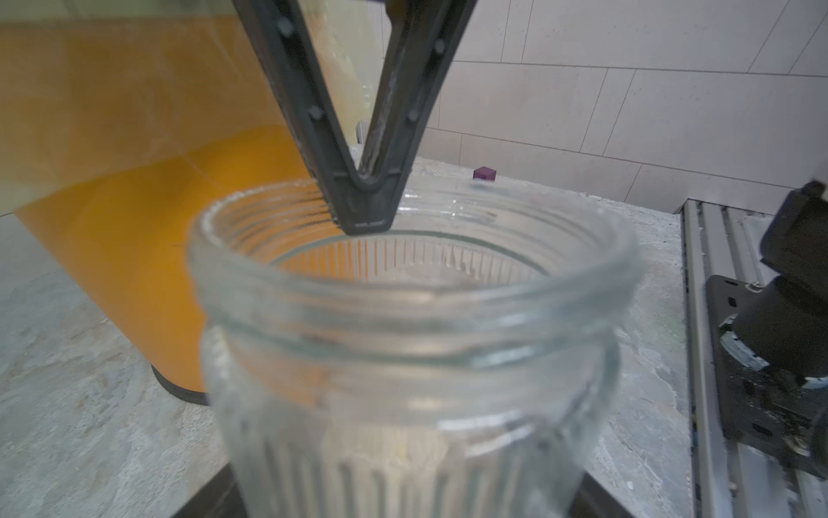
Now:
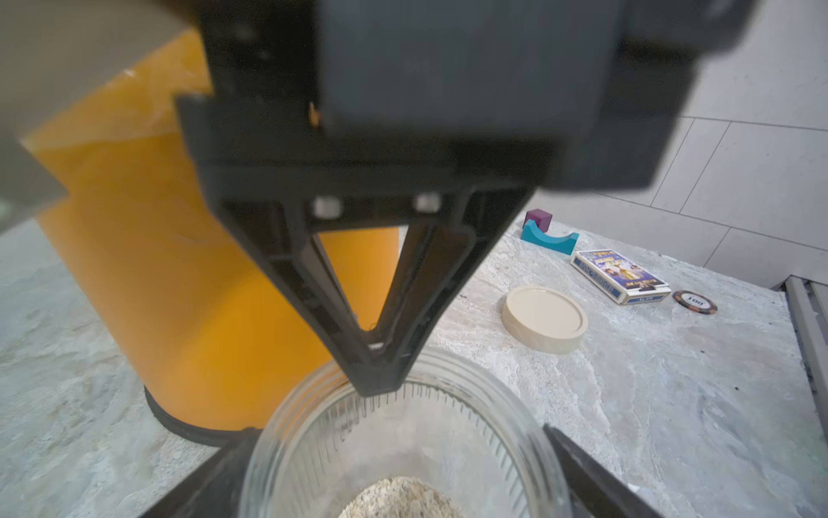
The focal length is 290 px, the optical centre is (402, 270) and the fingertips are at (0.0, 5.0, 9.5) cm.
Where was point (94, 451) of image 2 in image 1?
[126, 427]
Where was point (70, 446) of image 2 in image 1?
[103, 427]
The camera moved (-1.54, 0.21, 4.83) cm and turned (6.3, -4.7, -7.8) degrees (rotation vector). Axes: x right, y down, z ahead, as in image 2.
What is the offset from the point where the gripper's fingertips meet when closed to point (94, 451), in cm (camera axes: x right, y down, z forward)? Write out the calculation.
Same point in image 1: (126, 427)
Lens distortion: small, but non-square pixels can throw off triangulation
Depth by eye ≈ 19.5 cm
Right of the camera ≈ -20.9 cm
Down from the camera ≈ 11.4 cm
From the fingertips = (right, down, depth) - fingertips = (-20.9, 11.4, 19.5) - (0.0, 5.0, 9.5) = (-20.9, 6.4, 10.0) cm
Between the fingers? no
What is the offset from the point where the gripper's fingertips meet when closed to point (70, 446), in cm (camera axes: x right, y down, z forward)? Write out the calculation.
Same point in image 1: (103, 427)
Lens distortion: small, but non-square pixels can throw off triangulation
Depth by eye ≈ 19.7 cm
Right of the camera ≈ -22.8 cm
Down from the camera ≈ 11.2 cm
From the fingertips = (right, down, depth) - fingertips = (-22.8, 11.2, 19.7) - (0.0, 5.0, 9.5) = (-22.8, 6.2, 10.2) cm
Between the fingers? no
